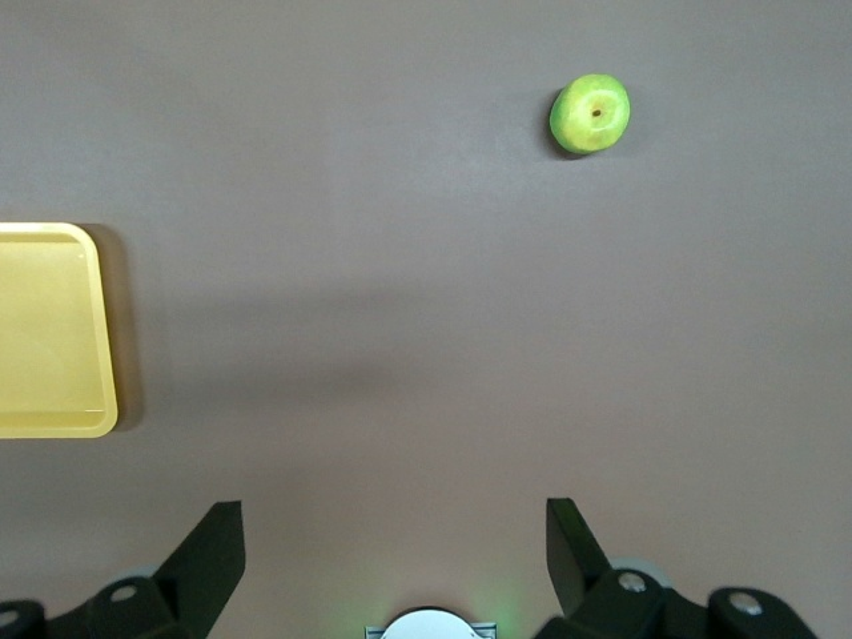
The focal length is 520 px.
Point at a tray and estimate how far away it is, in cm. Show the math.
Location: (47, 333)
Edges: (59, 222), (59, 437)
Apparent span = 437 - 222 = 215 px
Real span: about 26.7 cm
Depth = focal length * real span / apparent span = 520 * 26.7 / 215 = 64.6 cm
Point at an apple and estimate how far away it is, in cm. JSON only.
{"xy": [591, 112], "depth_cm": 53.1}
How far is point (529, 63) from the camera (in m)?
0.58
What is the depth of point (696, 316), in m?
0.64
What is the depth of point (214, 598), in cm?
13.0
